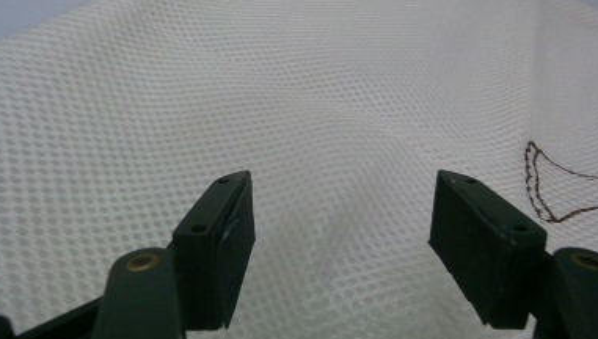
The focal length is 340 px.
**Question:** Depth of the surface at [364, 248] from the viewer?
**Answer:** 15.1 centimeters

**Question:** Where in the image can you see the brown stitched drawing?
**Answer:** [575, 187]

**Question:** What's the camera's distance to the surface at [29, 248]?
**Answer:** 13.2 centimeters

